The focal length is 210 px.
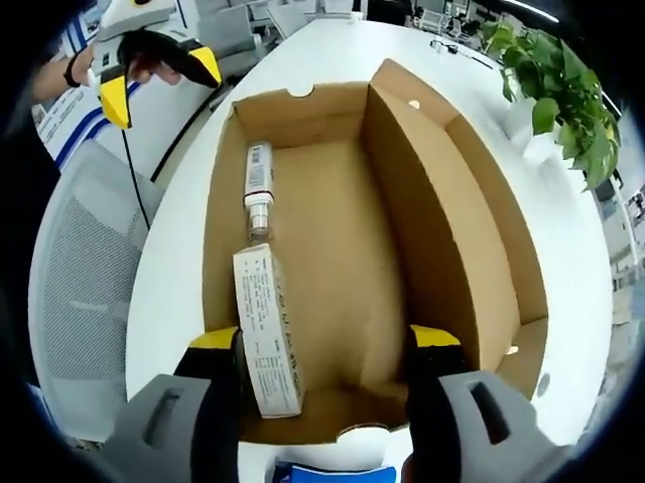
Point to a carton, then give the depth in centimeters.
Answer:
[267,332], 11.7 centimeters

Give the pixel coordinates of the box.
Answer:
(403, 252)

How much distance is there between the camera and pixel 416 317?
16.7 centimetres

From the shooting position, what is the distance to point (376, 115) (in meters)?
0.19

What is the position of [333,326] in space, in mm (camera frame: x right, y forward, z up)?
(8, 176, -78)

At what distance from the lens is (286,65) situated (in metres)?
0.39

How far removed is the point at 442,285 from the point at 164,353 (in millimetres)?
281

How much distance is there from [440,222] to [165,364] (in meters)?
0.30

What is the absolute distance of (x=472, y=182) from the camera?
0.20 metres

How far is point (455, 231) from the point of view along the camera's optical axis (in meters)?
0.12

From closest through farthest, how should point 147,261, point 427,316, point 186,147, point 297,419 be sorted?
point 297,419 < point 427,316 < point 147,261 < point 186,147

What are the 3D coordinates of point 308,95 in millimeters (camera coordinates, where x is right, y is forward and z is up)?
(-15, 187, 151)

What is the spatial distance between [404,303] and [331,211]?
11.8cm

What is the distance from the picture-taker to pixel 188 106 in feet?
4.46

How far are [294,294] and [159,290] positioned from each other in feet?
0.55

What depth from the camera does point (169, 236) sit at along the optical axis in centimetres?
21.7

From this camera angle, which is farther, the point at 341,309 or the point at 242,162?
the point at 242,162

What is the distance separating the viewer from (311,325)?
0.18 metres

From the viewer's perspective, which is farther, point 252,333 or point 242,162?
point 242,162
